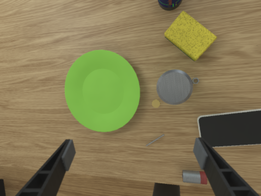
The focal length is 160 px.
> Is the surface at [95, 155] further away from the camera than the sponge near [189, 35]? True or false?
true
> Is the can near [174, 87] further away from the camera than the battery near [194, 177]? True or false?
false
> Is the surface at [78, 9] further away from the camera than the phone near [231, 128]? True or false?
true
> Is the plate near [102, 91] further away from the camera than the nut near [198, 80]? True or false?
true
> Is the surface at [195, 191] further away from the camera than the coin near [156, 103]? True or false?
true
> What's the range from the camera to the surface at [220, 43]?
around 32.7 centimeters
